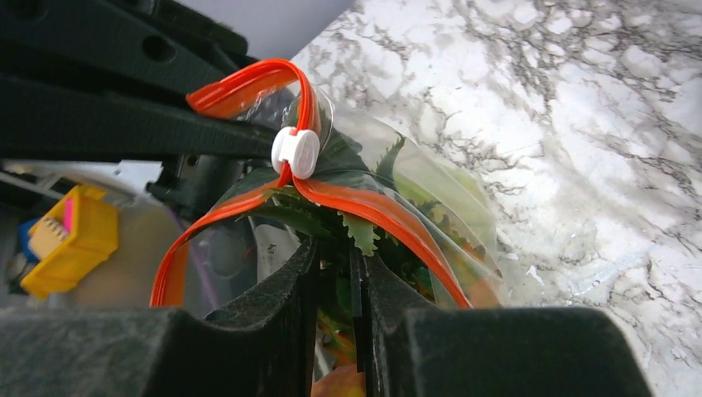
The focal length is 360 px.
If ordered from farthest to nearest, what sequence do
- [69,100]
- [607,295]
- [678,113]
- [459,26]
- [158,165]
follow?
[459,26] → [158,165] → [678,113] → [607,295] → [69,100]

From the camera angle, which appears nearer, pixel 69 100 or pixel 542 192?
pixel 69 100

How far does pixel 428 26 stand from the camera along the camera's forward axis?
466 mm

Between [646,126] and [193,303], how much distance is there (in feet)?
1.76

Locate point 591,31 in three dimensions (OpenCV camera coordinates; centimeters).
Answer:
(23.6, -16.8, 35.2)

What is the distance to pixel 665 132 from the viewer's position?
28.9 cm

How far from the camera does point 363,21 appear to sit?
0.54 metres

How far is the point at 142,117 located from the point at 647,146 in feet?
1.17

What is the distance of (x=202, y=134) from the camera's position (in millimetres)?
129

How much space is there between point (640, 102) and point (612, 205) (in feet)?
0.32

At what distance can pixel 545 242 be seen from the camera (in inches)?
11.89

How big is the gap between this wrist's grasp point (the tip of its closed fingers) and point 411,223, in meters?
0.04

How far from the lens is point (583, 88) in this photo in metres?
0.34

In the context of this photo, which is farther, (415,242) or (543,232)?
(543,232)

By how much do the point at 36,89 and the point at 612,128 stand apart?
0.38m

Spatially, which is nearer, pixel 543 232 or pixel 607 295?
pixel 607 295

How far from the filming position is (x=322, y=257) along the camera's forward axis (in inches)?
5.61

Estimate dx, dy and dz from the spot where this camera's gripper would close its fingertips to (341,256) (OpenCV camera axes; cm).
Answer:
(0.2, 0.4, -0.5)

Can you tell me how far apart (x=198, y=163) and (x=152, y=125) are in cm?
25.3

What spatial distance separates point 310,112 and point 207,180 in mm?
272

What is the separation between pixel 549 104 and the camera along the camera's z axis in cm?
34.6

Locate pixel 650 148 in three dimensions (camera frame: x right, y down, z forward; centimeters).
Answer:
(24.2, -4.3, 28.9)

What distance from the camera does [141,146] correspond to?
0.409 ft

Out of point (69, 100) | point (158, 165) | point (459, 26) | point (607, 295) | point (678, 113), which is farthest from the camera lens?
point (459, 26)

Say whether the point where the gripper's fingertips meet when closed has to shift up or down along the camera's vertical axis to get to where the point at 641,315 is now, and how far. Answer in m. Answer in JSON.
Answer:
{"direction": "down", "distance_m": 0.064}

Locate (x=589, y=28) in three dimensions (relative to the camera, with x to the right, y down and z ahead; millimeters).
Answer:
(235, -173, 355)

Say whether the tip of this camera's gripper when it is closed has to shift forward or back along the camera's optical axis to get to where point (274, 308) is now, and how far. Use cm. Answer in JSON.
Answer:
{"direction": "back", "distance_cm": 7.1}
